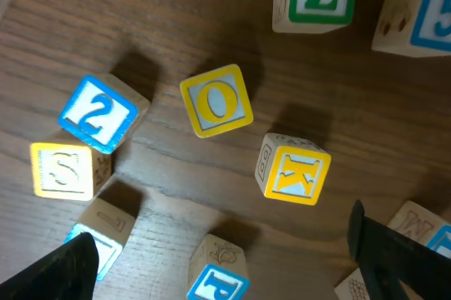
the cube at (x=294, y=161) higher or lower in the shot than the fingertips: higher
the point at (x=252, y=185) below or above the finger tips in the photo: above
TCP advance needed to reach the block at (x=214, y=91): 2.3 in
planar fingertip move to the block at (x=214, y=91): 0.0 in left, 1.7 in up
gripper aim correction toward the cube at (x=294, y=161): 1.6 in right, 0.2 in up
